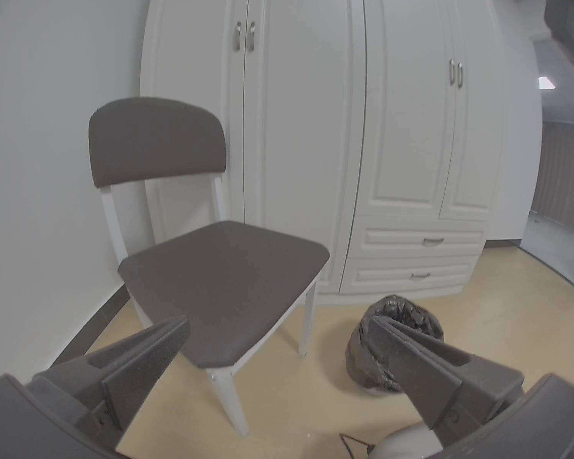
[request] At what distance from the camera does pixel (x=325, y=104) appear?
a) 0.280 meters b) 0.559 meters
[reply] b
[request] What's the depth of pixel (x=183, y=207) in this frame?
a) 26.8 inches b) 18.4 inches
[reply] a
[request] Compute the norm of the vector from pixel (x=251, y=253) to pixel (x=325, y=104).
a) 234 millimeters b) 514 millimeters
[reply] b
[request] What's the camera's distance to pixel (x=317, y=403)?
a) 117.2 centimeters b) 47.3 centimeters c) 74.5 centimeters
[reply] b
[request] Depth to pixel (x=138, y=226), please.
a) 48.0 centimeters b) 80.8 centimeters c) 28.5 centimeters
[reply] b
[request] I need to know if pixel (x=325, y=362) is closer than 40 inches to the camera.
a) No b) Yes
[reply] b
